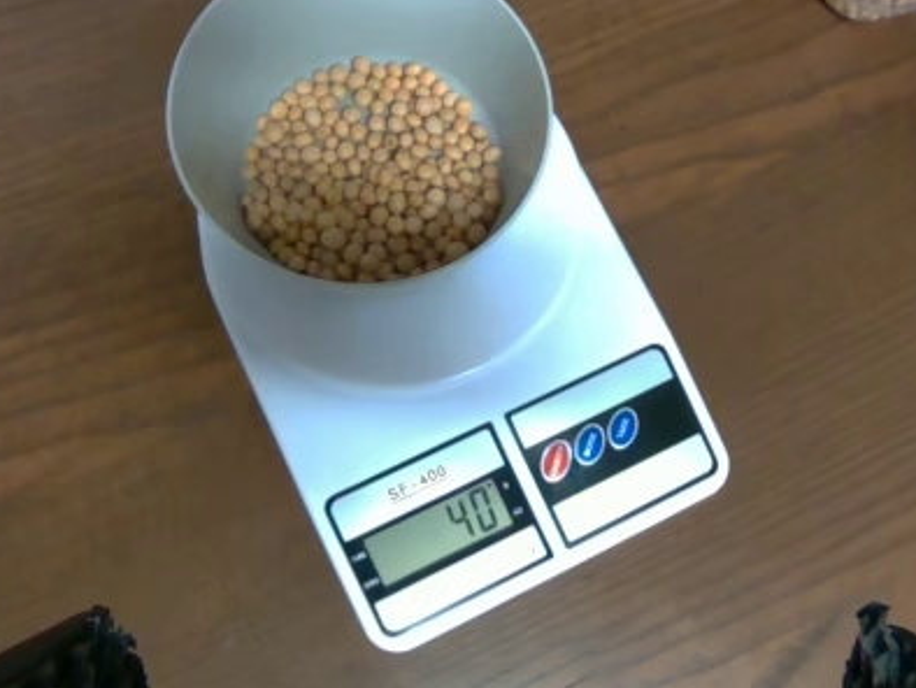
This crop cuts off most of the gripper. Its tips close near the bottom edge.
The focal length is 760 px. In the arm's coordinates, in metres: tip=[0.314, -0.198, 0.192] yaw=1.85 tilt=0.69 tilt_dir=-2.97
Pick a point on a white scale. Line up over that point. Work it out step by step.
White scale: at (514, 528)
Where the gripper would land: (447, 608)
Gap right in the image ≈ 0.024 m
Gap up in the image ≈ 0.030 m
Image right, in the arm's axes = (cos(yaw), sin(yaw)) = (cos(1.85), sin(1.85)) = (-0.276, 0.961)
Image up, in the arm's axes = (-sin(yaw), cos(yaw)) = (-0.961, -0.276)
Move = gap right * image right + gap up * image up = 0.024 * (-0.276, 0.961) + 0.030 * (-0.961, -0.276) = (-0.035, 0.015) m
Target = tip + move = (0.314, -0.198) + (-0.035, 0.015) = (0.279, -0.183) m
Length of the move = sqrt((-0.035)^2 + 0.015^2) = 0.038 m
Lined up before moving (within 0.02 m)? 0.038 >= 0.02, so no
